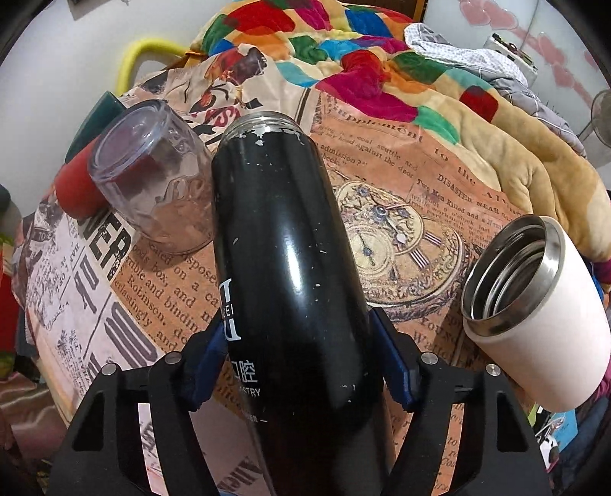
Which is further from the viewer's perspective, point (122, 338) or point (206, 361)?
point (122, 338)

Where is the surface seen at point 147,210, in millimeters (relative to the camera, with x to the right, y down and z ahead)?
(-78, -22, 103)

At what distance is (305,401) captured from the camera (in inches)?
2.56

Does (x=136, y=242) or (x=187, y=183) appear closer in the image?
(x=187, y=183)

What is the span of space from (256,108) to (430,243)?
0.971ft

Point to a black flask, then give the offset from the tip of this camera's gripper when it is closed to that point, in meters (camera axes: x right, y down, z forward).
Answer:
(290, 267), offset (-0.003, -0.031, -0.050)

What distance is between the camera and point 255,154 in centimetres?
9.5

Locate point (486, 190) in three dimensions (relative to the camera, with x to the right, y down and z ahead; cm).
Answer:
(28.1, -9.1, 25.8)

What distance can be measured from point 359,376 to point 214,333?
5.8 cm

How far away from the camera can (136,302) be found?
141mm

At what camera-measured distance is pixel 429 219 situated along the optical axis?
15.0cm

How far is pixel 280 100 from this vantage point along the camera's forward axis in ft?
0.998

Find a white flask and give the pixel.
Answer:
(534, 309)

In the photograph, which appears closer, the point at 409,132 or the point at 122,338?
the point at 122,338

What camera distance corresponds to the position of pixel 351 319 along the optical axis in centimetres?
8.0

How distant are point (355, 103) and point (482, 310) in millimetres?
329

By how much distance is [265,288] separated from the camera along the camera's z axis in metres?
0.078

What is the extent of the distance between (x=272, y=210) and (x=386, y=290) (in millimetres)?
89

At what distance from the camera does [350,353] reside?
0.244 feet
